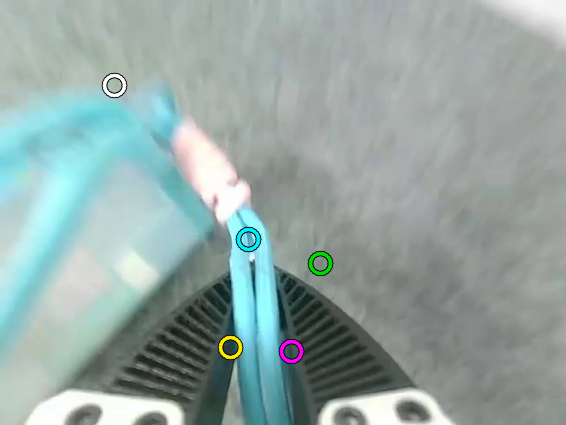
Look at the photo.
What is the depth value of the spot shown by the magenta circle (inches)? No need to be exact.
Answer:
4 inches
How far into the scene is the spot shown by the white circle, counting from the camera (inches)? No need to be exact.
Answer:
10 inches
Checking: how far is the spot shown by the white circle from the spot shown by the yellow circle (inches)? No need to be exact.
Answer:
8 inches
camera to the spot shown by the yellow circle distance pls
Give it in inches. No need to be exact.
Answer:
4 inches
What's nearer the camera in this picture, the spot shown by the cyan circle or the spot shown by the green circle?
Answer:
the spot shown by the cyan circle
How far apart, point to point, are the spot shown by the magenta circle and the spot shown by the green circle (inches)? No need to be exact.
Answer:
5 inches
